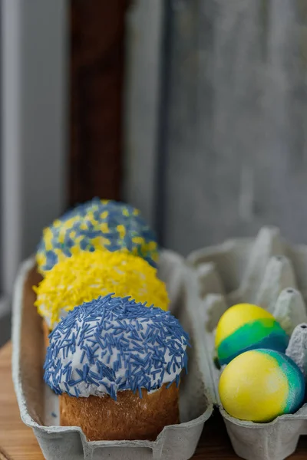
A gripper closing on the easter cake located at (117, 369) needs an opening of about 8.2 centimetres.
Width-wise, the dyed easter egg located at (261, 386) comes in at 4.1 centimetres.
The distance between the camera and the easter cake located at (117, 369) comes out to 54.2 centimetres.
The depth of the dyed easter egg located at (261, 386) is 55.5 centimetres.
